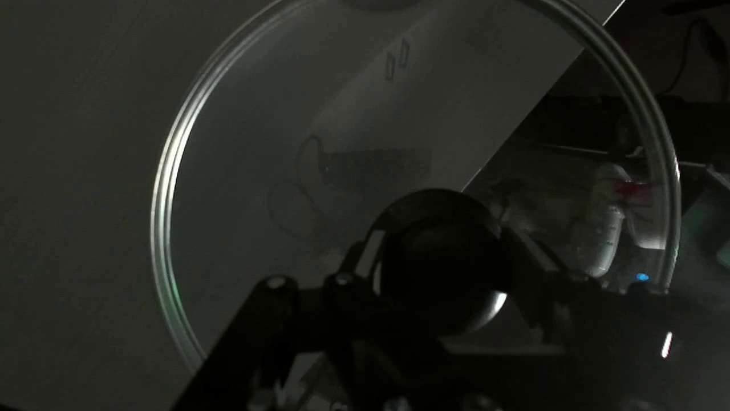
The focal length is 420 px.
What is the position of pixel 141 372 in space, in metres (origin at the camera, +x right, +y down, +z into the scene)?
(-0.152, 0.112, 0.283)

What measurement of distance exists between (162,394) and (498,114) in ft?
0.959

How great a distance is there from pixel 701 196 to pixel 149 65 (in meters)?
0.434

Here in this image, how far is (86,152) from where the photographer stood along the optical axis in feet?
0.828

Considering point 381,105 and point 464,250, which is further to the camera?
point 381,105

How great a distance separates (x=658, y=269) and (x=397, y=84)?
0.554 feet

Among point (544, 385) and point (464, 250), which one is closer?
point (544, 385)

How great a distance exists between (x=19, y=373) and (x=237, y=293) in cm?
15.3

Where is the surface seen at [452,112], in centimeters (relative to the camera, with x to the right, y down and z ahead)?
(5.3, -5.9, 26.1)

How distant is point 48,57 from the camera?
240 mm

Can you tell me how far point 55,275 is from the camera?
0.266 meters

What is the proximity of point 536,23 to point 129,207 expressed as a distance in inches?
10.77

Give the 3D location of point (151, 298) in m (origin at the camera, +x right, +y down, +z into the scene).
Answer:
(-0.140, 0.060, 0.274)

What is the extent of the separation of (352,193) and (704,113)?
520 millimetres

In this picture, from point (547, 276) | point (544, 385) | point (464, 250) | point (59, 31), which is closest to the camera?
point (544, 385)

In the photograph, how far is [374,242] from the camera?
153 mm

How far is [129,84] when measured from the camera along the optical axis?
0.808 feet

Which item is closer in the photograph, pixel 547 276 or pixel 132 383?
pixel 547 276

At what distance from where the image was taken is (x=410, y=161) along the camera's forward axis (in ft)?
0.875

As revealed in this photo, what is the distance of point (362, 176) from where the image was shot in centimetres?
26.7

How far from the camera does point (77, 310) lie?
27.2 cm

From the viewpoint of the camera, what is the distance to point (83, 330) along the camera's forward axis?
10.80 inches

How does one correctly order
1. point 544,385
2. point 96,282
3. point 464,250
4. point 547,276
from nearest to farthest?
point 544,385
point 547,276
point 464,250
point 96,282
